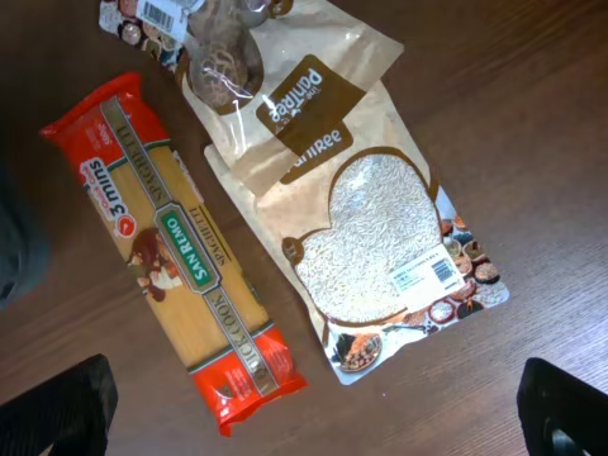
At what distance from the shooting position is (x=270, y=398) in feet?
1.110

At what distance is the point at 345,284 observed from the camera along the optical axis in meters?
0.332

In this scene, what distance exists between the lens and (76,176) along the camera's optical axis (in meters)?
0.392

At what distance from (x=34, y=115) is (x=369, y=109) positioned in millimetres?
315

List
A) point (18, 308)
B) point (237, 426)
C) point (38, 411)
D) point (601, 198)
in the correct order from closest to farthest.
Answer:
point (38, 411) < point (601, 198) < point (237, 426) < point (18, 308)

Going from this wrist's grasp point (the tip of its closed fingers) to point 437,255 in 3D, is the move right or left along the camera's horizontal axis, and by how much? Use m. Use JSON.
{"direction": "right", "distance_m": 0.103}

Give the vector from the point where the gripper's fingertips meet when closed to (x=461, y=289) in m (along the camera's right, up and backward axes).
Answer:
(0.122, -0.014, -0.228)

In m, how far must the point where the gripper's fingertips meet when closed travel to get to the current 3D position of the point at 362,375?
0.281

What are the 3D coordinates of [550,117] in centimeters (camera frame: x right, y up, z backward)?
(19.9, 9.0, -32.3)

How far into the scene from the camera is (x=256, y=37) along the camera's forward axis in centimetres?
32.7

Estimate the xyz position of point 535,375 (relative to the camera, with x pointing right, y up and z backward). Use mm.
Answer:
(50, -32, -87)

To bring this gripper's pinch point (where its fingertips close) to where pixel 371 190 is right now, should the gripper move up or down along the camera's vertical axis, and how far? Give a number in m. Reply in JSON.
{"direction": "up", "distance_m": 0.065}

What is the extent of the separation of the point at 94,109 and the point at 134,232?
11.0cm

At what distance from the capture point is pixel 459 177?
1.103 ft

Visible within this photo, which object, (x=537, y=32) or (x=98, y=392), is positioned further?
(x=537, y=32)

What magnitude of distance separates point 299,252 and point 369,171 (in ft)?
0.286

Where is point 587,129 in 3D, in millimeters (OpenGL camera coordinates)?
(227, 79, -319)

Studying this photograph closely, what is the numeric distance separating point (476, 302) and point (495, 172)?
0.350 feet

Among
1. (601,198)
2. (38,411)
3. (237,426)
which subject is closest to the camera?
(38,411)

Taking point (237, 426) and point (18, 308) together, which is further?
point (18, 308)

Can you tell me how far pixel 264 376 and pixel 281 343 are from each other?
0.099 feet

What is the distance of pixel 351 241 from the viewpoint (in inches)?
13.06

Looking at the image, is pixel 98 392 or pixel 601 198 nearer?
pixel 98 392

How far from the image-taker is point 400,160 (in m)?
0.334

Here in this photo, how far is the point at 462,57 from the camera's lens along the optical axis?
33.2 cm

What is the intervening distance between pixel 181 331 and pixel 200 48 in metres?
0.229

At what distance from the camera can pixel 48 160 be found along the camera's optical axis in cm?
39.5
